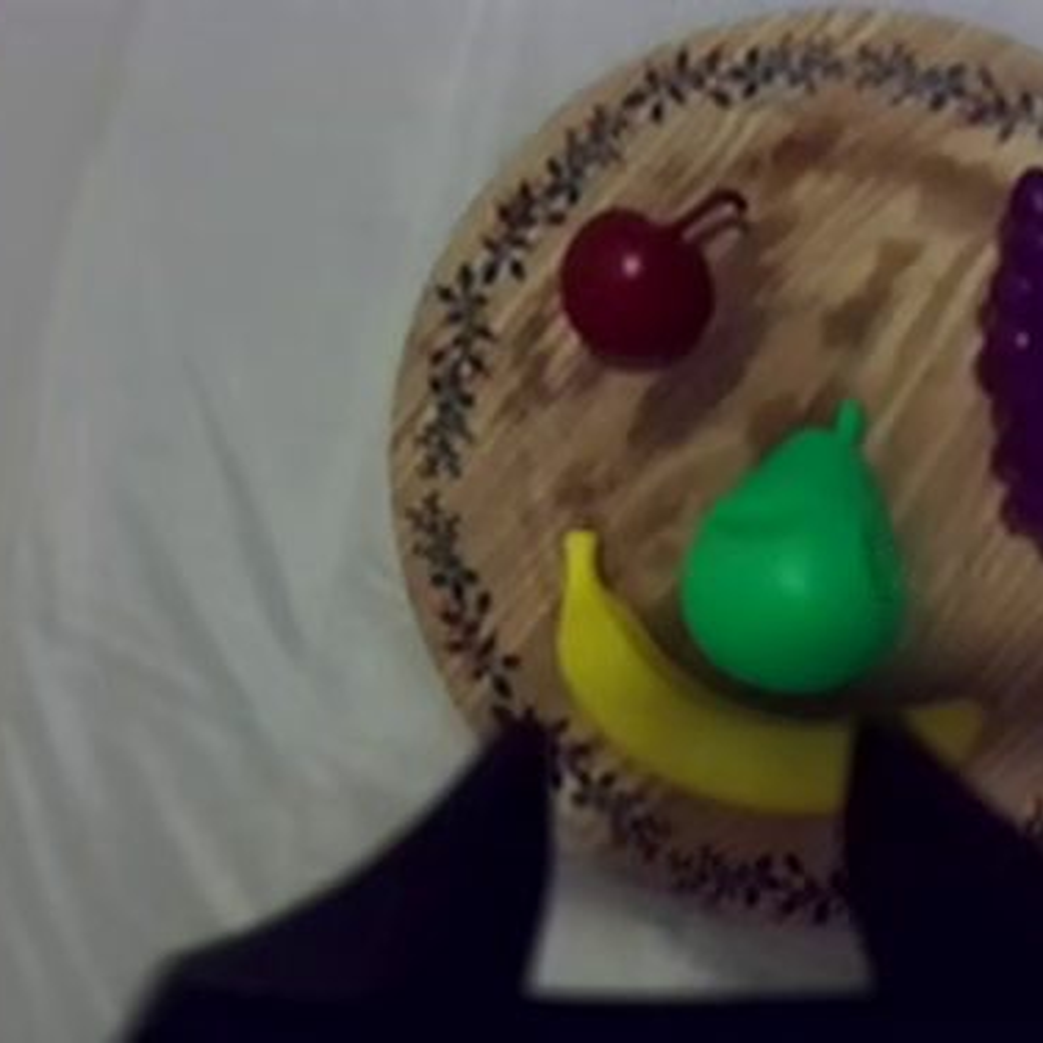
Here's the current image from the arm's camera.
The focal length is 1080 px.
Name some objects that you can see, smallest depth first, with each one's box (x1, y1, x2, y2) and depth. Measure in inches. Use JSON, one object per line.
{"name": "green pear", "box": [680, 399, 904, 696], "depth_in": 12.2}
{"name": "red cherry", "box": [560, 189, 746, 363], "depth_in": 13.4}
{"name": "yellow banana", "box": [558, 533, 982, 816], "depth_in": 13.8}

